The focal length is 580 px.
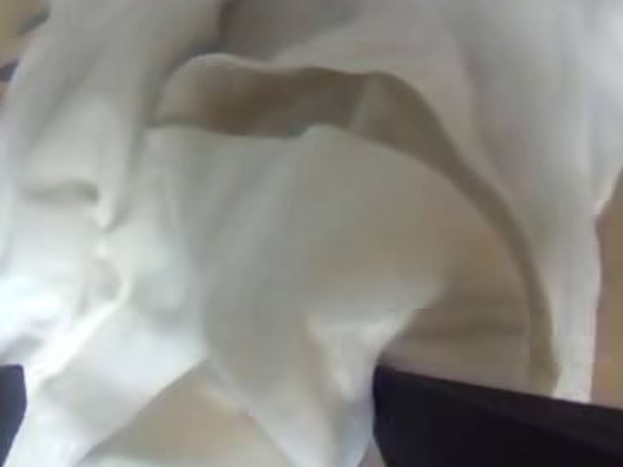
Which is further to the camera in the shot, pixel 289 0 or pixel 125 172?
pixel 289 0

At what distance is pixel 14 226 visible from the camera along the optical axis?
164 millimetres

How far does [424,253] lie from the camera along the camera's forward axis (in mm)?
104

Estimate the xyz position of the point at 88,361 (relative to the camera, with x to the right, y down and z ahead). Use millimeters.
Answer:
(-67, 40, 166)

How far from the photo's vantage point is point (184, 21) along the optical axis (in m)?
0.183

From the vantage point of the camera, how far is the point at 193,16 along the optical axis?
186 millimetres

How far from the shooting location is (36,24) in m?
0.255

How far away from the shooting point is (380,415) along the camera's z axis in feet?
0.343

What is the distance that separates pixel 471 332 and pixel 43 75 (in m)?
0.159

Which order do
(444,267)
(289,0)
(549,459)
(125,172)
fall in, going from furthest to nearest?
(289,0) > (125,172) > (444,267) > (549,459)

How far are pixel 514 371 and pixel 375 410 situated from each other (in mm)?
28

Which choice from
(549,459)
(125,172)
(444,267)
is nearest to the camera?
(549,459)

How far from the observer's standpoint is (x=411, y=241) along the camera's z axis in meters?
0.105

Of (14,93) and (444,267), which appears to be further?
(14,93)

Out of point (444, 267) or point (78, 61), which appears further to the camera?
point (78, 61)

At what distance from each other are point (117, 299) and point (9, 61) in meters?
0.163

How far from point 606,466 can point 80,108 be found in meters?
0.165

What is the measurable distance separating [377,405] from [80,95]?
0.129 metres

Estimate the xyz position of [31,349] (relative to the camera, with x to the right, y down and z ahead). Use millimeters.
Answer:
(-85, 37, 162)

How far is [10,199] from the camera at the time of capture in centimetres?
16.7

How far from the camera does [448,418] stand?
0.083 m

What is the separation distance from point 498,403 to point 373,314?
0.106 feet

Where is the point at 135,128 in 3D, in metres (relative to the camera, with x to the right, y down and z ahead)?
(-0.053, -0.032, 0.170)
